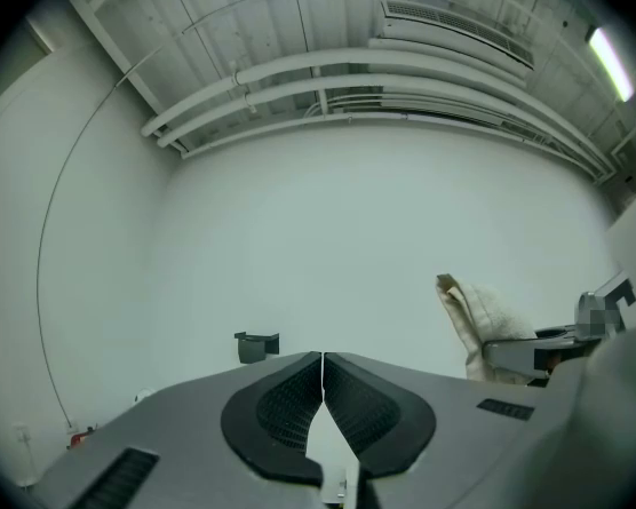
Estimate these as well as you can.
Which one is more in the foreground, point (463, 144) or point (460, 303)? Answer in a sentence. It looks like point (460, 303) is nearer.
farther from camera: point (223, 119) or the cloth at (477, 321)? Answer in a sentence. It's point (223, 119).
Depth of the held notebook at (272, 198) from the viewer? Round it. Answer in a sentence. This photo doesn't show any held notebook.
